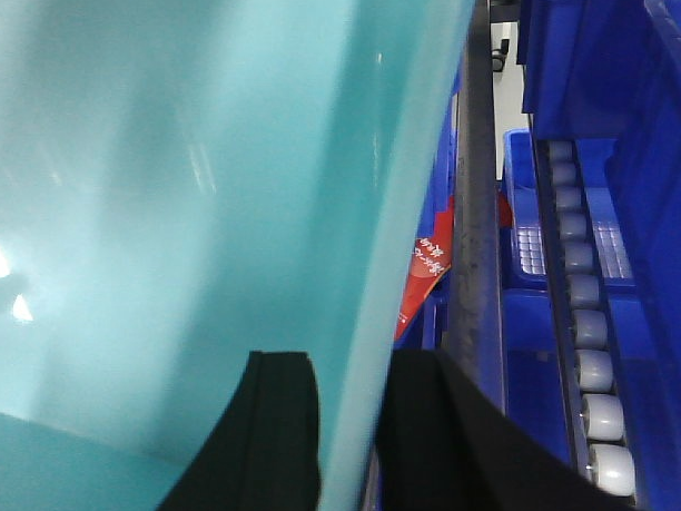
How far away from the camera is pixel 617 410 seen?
0.401 metres

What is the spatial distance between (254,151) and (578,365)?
31.8cm

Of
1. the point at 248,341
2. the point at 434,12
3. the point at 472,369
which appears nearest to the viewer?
the point at 434,12

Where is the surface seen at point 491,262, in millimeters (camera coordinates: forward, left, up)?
(414, -113, -5)

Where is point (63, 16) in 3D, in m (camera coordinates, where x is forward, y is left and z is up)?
(0.241, 0.121, 0.105)

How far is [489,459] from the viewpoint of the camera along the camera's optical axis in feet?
0.253

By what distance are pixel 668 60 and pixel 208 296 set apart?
347 mm

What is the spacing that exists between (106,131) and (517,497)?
9.04 inches

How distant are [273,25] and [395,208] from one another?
154 mm

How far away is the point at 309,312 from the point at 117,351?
8.1cm

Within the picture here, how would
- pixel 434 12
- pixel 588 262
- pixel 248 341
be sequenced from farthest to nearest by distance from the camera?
pixel 588 262 → pixel 248 341 → pixel 434 12

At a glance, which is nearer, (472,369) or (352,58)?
(352,58)

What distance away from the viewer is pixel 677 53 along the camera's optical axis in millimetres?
356

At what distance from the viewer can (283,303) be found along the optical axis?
23.1 cm

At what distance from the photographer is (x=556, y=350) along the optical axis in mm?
450

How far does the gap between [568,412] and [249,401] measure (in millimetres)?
380

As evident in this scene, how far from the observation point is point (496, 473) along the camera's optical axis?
0.074m

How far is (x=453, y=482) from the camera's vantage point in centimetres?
8.2

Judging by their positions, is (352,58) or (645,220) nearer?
(352,58)

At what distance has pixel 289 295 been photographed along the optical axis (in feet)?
0.761

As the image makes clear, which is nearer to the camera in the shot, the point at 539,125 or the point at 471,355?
the point at 471,355

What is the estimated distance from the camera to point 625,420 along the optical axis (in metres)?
0.394

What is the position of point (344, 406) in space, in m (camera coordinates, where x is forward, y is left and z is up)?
(0.107, -0.001, -0.029)
